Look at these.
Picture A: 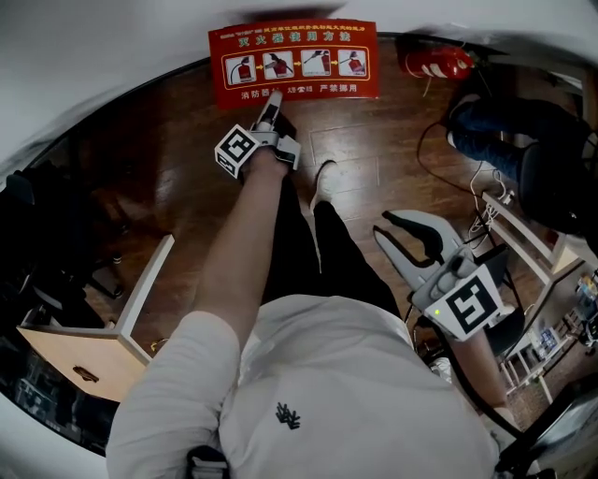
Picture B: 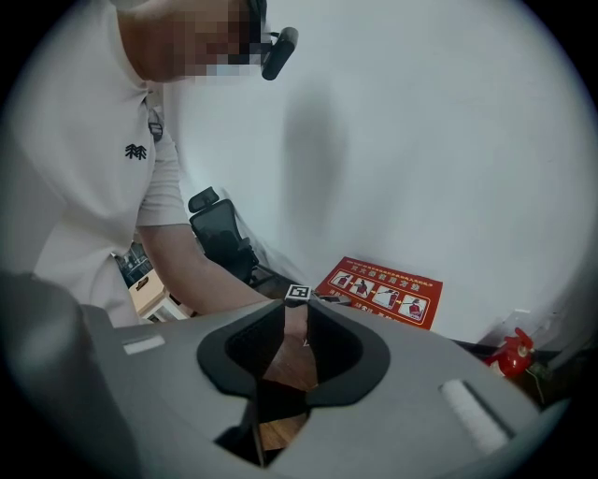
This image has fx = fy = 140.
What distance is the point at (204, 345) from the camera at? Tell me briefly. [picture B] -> 4.7 centimetres, roughly.
